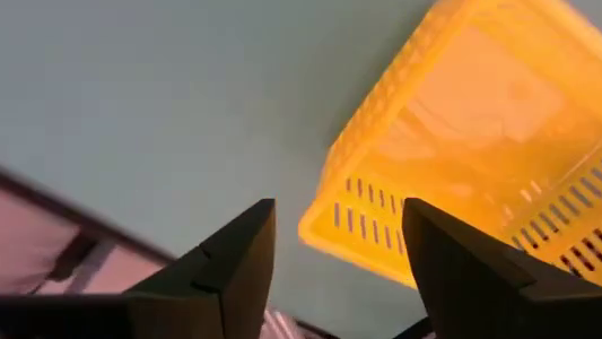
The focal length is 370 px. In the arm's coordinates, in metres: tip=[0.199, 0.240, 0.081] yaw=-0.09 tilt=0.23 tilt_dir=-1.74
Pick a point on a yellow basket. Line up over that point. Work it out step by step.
Yellow basket: at (486, 137)
Going straight down, the gripper lands at: (339, 91)
Offset right in the picture ≈ 0.081 m
Offset up in the picture ≈ -0.026 m
Picture right, in the arm's axes = (cos(yaw), sin(yaw)) = (cos(-0.09), sin(-0.09)) = (0.996, -0.090)
Picture up, in the arm's axes = (-sin(yaw), cos(yaw)) = (0.090, 0.996)
Move = offset right × picture right + offset up × picture up = 0.081 × (0.996, -0.090) + (-0.026) × (0.090, 0.996) = (0.078, -0.033) m
New position = tip + move = (0.199, 0.240) + (0.078, -0.033) = (0.277, 0.207) m
Length of the move = √(0.078² + (-0.033)²) = 0.085 m
Lined up before the move (within 0.02 m)? 0.085 ≥ 0.02, so no
